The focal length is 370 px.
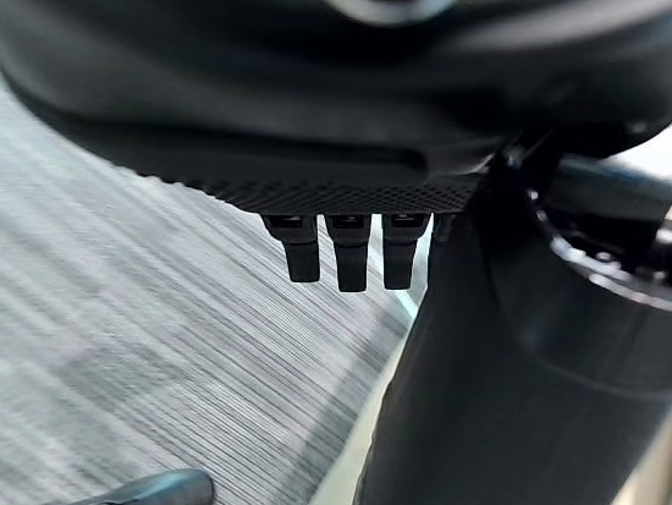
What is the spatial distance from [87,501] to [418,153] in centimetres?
64.3

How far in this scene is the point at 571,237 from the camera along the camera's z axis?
57 mm

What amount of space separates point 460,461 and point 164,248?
0.64 m

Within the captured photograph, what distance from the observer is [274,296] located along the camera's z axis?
0.67 meters

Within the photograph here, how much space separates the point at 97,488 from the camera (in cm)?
52.8

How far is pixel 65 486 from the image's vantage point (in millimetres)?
518

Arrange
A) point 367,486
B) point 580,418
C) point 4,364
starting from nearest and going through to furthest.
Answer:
point 580,418 → point 367,486 → point 4,364

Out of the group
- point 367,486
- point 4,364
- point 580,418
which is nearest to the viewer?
point 580,418

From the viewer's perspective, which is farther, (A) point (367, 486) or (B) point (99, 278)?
(B) point (99, 278)

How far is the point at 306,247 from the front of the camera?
0.520ft

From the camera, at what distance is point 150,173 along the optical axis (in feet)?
0.23

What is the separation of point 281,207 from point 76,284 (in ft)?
2.02

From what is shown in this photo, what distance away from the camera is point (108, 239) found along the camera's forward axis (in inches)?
24.26

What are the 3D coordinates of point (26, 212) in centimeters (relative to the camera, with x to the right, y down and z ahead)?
(-45.3, -6.0, 59.6)

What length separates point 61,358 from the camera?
1.823 ft

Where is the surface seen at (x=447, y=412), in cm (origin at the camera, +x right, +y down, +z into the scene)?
(2.2, 3.2, 7.1)

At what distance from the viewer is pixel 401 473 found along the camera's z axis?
8.4 cm

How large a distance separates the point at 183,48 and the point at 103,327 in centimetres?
63.4

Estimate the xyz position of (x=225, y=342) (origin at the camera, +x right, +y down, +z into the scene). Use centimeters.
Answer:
(-17.7, 14.7, 62.3)

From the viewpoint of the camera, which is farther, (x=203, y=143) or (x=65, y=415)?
(x=65, y=415)

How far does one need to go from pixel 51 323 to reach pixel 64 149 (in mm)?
272

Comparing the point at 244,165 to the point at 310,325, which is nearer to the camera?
the point at 244,165
